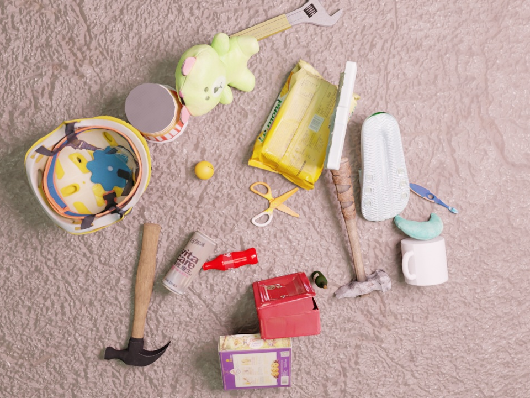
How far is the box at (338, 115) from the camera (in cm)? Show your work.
Endpoints: (351, 61), (329, 169)
Physical span ~ 21.1 cm
Apparent span = sqrt((351 - 329)**2 + (169 - 61)**2) = 110 px
Focal length ~ 510 px
Distance from the camera = focal length * physical span / apparent span = 510 * 21.1 / 110 = 97.8 cm
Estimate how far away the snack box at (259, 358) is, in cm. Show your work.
Endpoints: (219, 359), (291, 359)
Physical span ~ 15.0 cm
Apparent span = 291 - 219 = 72 px
Distance from the camera = focal length * physical span / apparent span = 510 * 15.0 / 72 = 106.2 cm
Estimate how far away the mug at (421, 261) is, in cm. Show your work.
Endpoints: (424, 240), (424, 286)
Physical span ~ 9.8 cm
Apparent span = 286 - 240 = 46 px
Distance from the camera = focal length * physical span / apparent span = 510 * 9.8 / 46 = 108.7 cm
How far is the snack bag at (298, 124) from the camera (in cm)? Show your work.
Endpoints: (308, 62), (261, 169)
Physical span ~ 24.5 cm
Apparent span = sqrt((308 - 261)**2 + (169 - 62)**2) = 117 px
Distance from the camera = focal length * physical span / apparent span = 510 * 24.5 / 117 = 106.8 cm
